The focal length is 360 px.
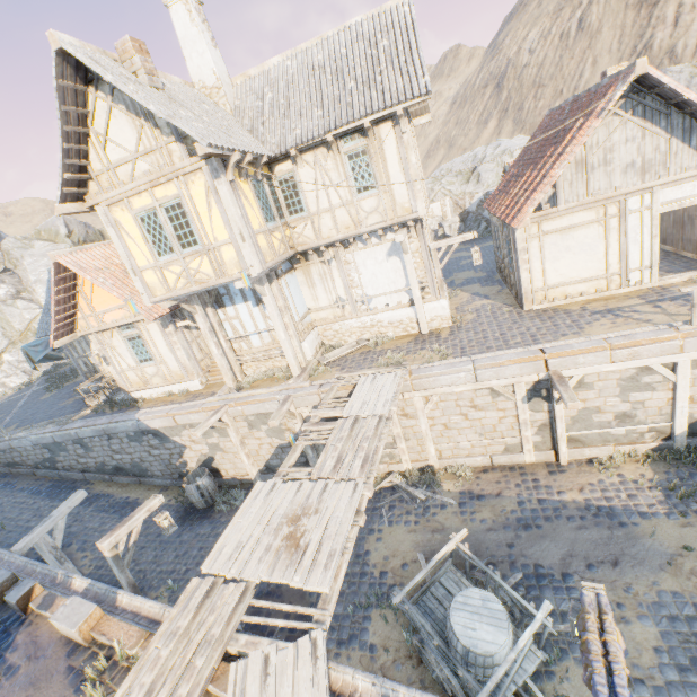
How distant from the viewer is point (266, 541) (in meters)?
6.21

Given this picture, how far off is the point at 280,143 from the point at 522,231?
8.05m

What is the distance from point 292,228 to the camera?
12376 mm

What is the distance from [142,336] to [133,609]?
10560 millimetres

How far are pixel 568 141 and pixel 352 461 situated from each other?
34.7 feet

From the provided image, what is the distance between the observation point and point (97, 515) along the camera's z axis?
44.9ft

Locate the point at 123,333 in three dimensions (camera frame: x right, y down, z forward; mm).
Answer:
(-8996, -616, 14438)

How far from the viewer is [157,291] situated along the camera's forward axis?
11.0 meters

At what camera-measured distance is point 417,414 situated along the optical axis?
35.1ft

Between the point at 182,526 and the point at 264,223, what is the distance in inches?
415

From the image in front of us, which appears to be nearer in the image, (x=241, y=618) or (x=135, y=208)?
(x=241, y=618)

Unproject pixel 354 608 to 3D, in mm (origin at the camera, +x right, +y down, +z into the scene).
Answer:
(145, 5961, 8303)

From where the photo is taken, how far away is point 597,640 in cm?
415

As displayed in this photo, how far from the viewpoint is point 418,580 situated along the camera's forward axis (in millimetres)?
6542

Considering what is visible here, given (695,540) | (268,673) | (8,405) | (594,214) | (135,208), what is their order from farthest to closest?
(8,405) > (594,214) > (135,208) > (695,540) > (268,673)

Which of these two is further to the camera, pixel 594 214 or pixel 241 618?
pixel 594 214

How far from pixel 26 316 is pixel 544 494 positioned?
44.6 metres

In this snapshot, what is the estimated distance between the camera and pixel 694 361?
8.59 metres

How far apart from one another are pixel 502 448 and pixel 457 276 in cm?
1045

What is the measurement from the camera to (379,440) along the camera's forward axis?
314 inches

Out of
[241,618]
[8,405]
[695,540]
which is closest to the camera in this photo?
[241,618]

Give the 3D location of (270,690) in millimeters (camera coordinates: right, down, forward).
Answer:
(-912, 3988, 4222)

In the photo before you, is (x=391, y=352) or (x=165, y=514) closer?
(x=165, y=514)
